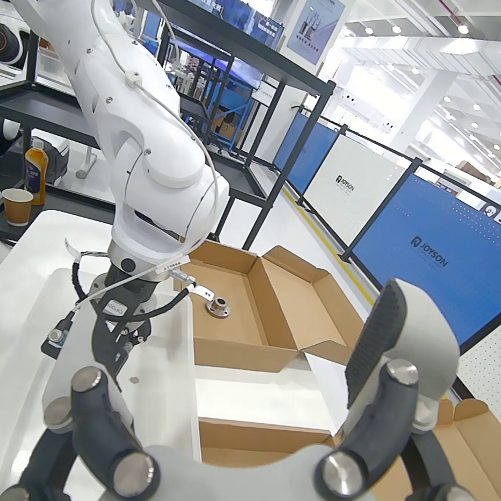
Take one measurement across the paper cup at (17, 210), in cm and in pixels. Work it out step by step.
True size: about 10.0 cm
Endpoints: (17, 188), (17, 226)
Size in pixels = 226 - 188 = 38 px
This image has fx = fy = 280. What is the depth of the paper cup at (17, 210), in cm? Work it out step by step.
Depth = focal length * true size / size in pixels = 280 * 10.0 / 38 = 73.7 cm
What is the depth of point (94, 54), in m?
0.25
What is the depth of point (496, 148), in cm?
497.5
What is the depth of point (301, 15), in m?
2.32
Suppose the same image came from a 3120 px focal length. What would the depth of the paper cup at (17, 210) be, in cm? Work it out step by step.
Depth = focal length * true size / size in pixels = 3120 * 10.0 / 38 = 821.1 cm
